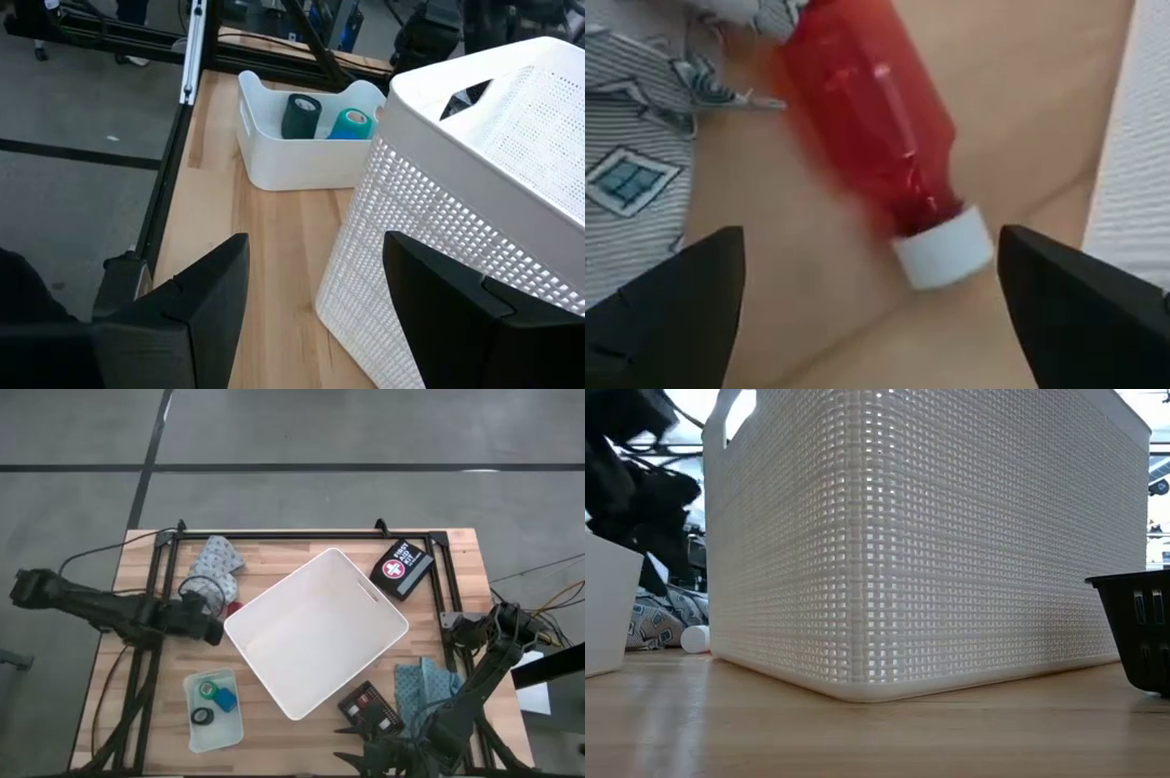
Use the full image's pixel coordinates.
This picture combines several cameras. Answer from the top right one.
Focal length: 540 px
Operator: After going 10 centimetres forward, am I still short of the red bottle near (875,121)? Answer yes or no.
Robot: No
